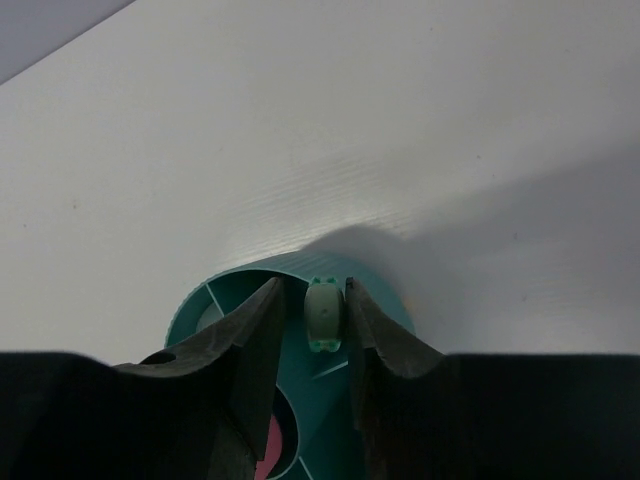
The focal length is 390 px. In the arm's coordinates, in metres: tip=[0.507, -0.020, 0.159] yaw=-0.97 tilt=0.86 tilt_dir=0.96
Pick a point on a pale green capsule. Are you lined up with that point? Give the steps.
Pale green capsule: pixel (323, 314)
Going straight down, the gripper lands at: (395, 250)
Error right in the image ≈ 0.011 m (measured parallel to the ground, though from here the point appears left of the landing spot)
Error up in the image ≈ -0.005 m
Image right, in the arm's axes = (cos(yaw), sin(yaw)) = (cos(-0.97), sin(-0.97)) = (0.565, -0.825)
Image up, in the arm's axes = (-sin(yaw), cos(yaw)) = (0.825, 0.565)
Move = error right * image right + error up * image up = 0.011 * (0.565, -0.825) + (-0.005) * (0.825, 0.565) = (0.002, -0.012) m
Target = tip + move = (0.507, -0.020) + (0.002, -0.012) = (0.509, -0.032) m
Distance to move = sqrt(0.002^2 + (-0.012)^2) = 0.012 m
Lined up (within 0.02 m)? 0.012 < 0.02, so yes
